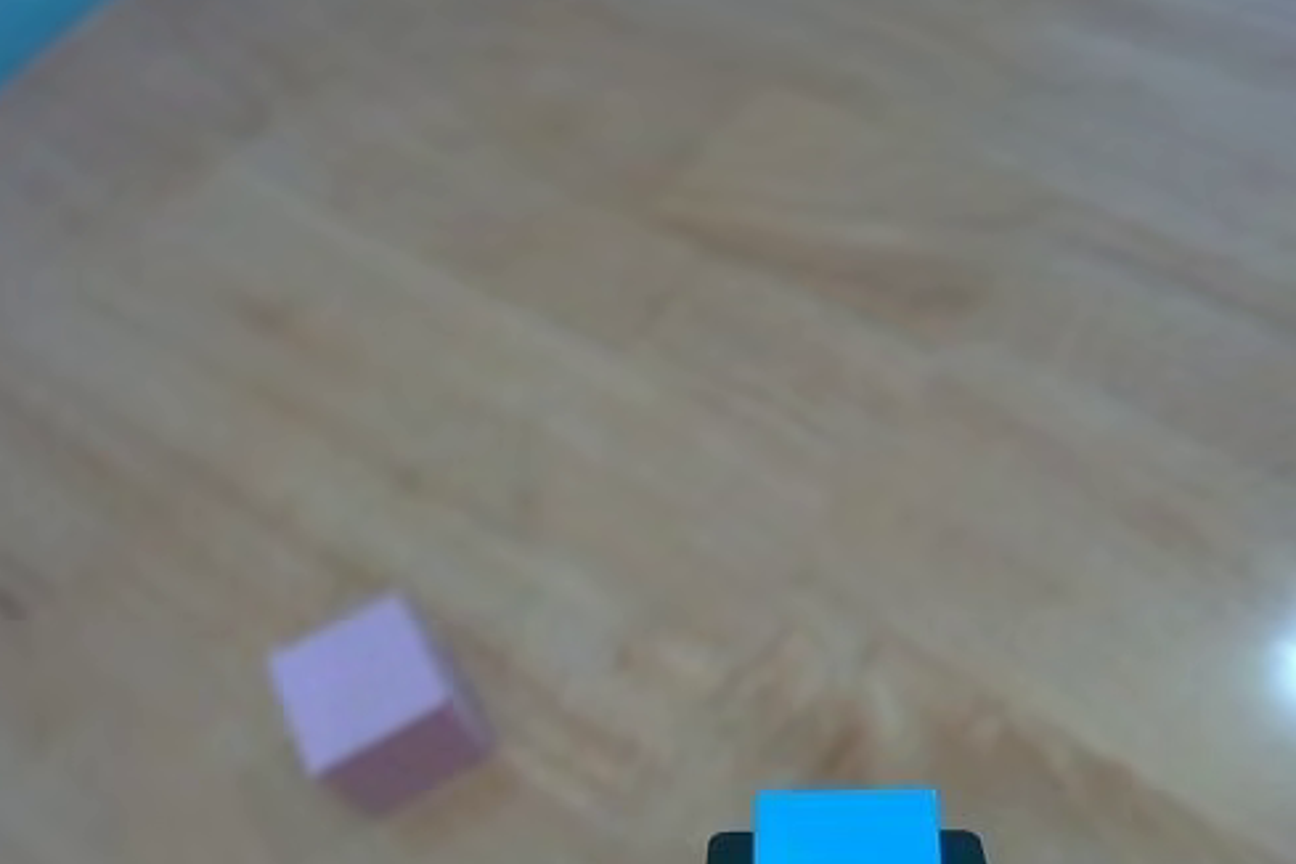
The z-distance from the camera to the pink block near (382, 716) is 20 cm.
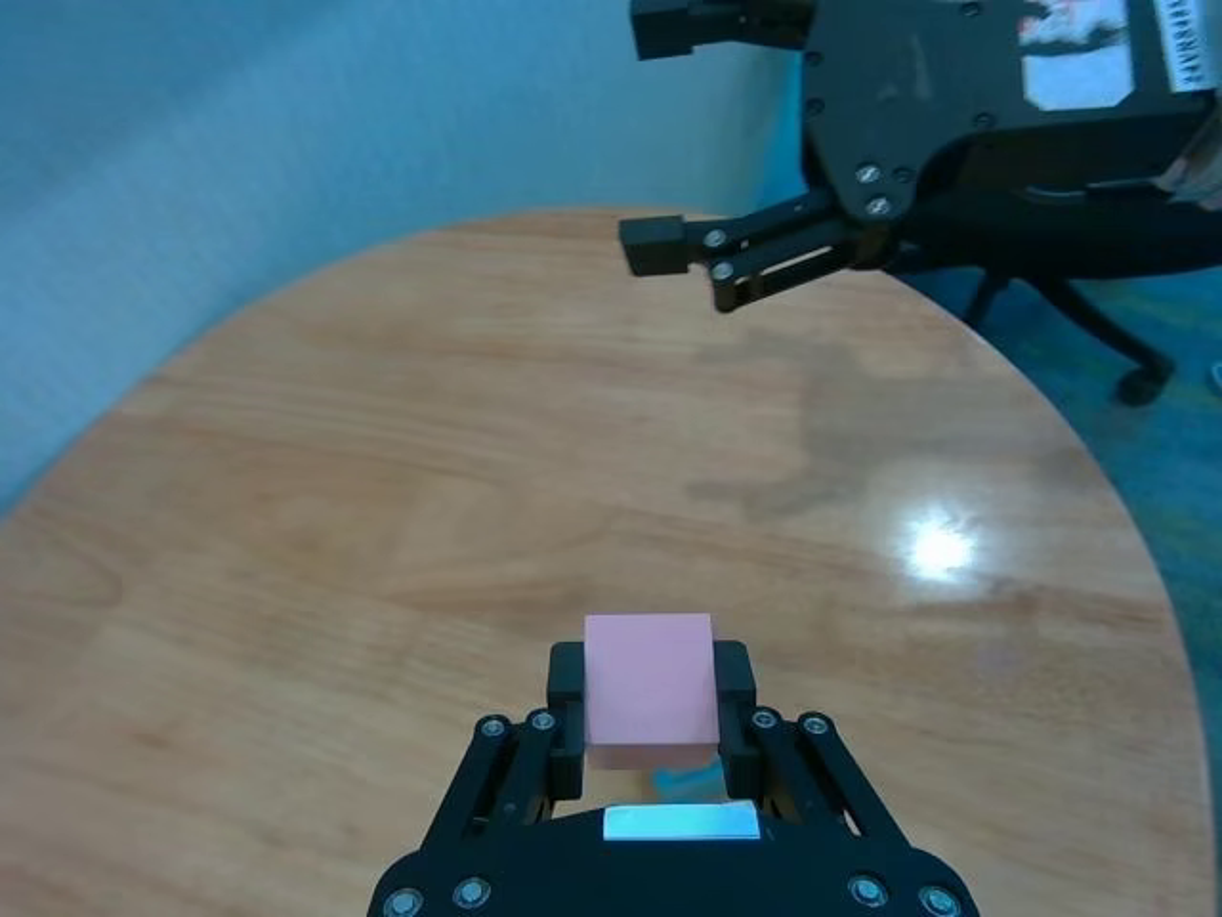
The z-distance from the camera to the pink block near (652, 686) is 17 cm.
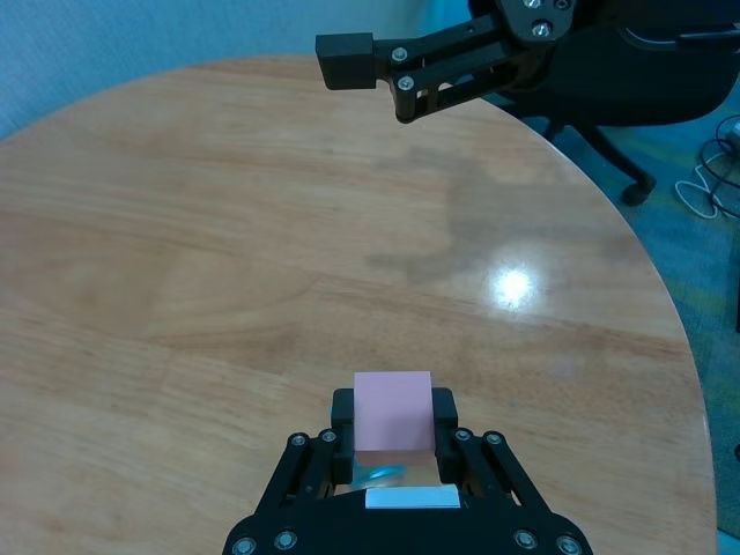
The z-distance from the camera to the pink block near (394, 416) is 17 cm.
